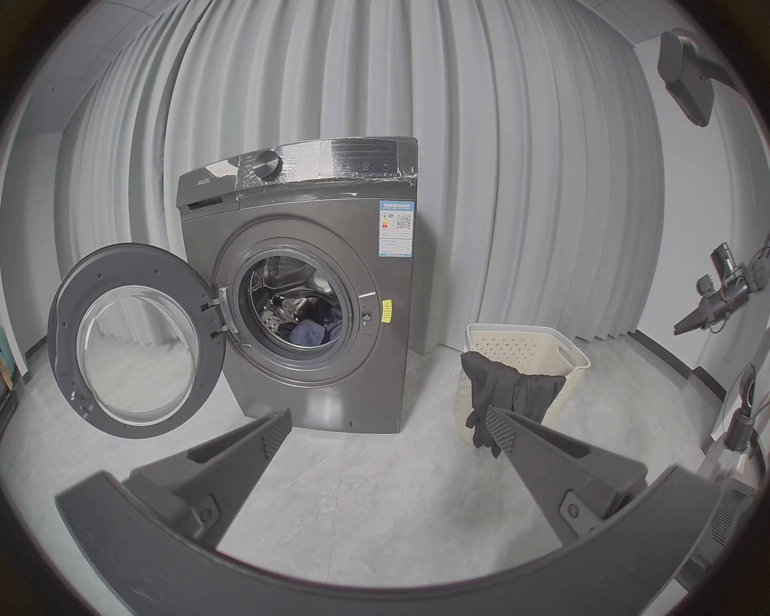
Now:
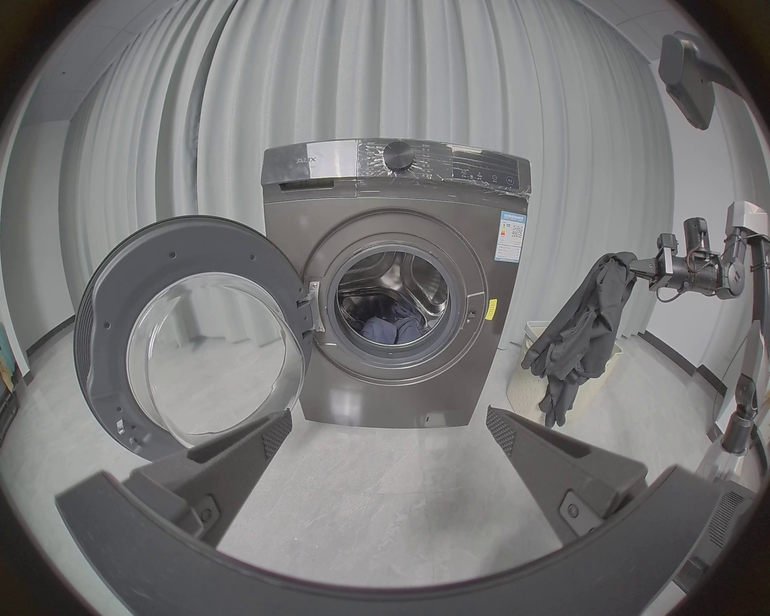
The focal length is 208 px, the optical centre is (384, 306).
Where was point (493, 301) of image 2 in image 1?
[387, 302]
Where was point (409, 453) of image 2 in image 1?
[332, 456]
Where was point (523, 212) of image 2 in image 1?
[411, 199]
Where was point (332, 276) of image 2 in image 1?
[234, 282]
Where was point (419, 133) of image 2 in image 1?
[356, 130]
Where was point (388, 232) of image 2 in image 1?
[271, 238]
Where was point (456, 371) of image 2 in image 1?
[365, 377]
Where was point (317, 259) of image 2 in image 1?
[222, 267]
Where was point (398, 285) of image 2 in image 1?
[329, 287]
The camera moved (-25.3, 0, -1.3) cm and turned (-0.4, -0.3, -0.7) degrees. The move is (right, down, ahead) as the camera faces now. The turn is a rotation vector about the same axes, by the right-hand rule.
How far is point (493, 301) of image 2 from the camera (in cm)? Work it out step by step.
In image 1: (387, 302)
Lens distortion: too large to triangulate
Depth by eye ≈ 46.8 cm
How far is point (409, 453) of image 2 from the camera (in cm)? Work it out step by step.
In image 1: (332, 456)
Lens distortion: too large to triangulate
Depth by eye ≈ 59.0 cm
